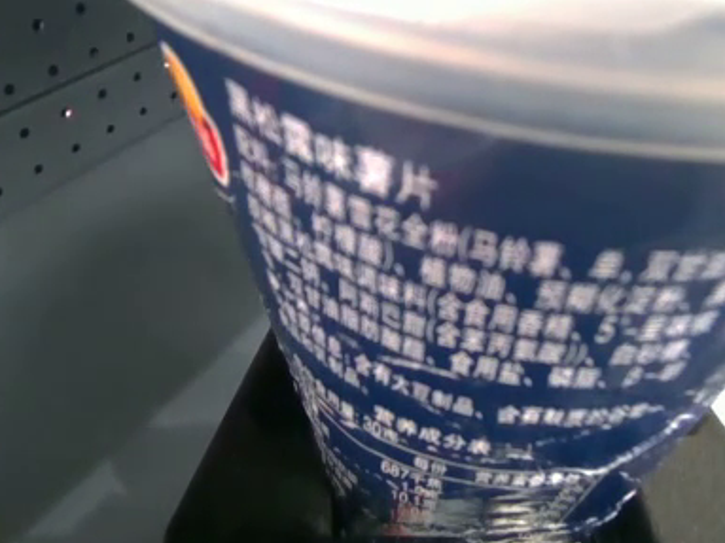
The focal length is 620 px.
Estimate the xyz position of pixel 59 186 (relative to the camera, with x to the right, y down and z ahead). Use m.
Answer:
(-0.175, -0.050, 0.368)

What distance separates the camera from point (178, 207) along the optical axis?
359 mm

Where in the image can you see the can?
[495,345]

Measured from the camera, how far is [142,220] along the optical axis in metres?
0.351

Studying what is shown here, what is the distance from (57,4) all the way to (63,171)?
0.094 metres

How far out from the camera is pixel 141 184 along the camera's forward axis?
369 mm

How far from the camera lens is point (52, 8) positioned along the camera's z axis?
1.041 feet

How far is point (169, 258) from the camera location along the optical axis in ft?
1.094

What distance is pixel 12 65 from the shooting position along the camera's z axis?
315 millimetres

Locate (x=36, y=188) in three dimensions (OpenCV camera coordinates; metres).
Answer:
(-0.184, -0.047, 0.360)

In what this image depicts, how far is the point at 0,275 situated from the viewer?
1.031ft

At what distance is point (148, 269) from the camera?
32.7 cm
